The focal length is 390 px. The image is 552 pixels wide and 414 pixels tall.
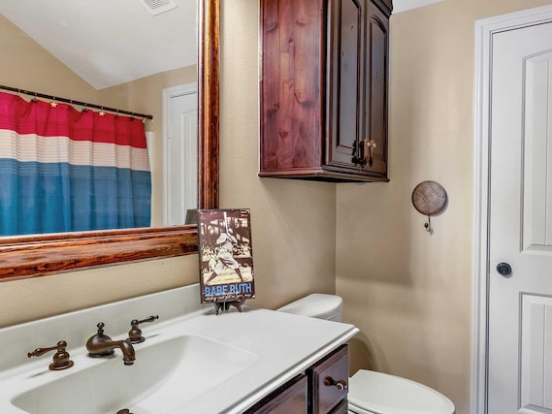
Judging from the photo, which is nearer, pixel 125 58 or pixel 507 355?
pixel 125 58

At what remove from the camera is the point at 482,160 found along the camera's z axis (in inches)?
74.8

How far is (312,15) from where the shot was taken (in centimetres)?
148

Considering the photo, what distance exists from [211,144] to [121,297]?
0.60 meters

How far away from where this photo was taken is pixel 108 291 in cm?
111

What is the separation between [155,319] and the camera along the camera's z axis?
3.83ft

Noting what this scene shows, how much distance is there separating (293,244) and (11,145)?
1249 millimetres

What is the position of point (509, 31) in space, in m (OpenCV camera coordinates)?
(1.11, -0.83, 1.84)

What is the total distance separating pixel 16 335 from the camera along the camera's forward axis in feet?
2.94

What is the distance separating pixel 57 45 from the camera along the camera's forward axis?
101 centimetres

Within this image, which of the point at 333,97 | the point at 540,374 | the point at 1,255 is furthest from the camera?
the point at 540,374

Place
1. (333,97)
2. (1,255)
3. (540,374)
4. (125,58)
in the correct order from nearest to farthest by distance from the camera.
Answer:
1. (1,255)
2. (125,58)
3. (333,97)
4. (540,374)

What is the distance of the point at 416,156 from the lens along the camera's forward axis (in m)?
2.07

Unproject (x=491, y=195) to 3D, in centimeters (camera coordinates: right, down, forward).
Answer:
(105, -6, 190)

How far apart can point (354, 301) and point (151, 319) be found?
144 cm

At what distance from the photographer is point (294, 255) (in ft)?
6.21

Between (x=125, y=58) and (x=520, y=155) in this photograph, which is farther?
(x=520, y=155)

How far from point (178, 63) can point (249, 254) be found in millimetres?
717

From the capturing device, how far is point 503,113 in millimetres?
1860

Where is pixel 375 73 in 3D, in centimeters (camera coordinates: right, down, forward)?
(49, -65, 189)

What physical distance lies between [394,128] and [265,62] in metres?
0.88

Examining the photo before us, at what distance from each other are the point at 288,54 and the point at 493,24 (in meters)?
1.07
